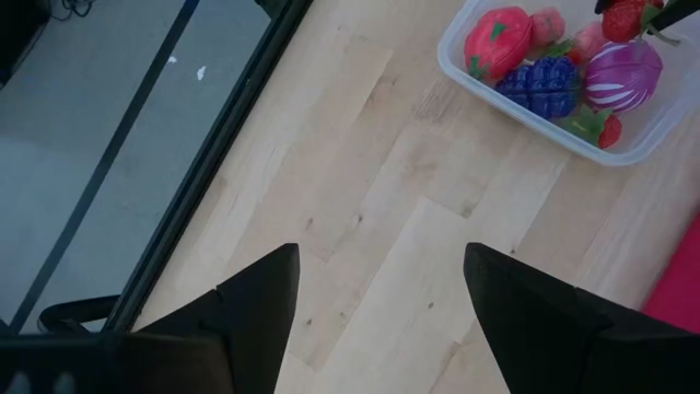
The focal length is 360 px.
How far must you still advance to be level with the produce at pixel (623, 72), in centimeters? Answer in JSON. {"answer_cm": 17.5}
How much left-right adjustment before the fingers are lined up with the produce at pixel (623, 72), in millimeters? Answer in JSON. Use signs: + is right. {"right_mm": 187}
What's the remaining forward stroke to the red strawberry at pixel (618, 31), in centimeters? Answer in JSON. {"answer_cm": 16.2}
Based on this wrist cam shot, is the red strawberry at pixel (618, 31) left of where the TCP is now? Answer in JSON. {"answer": false}
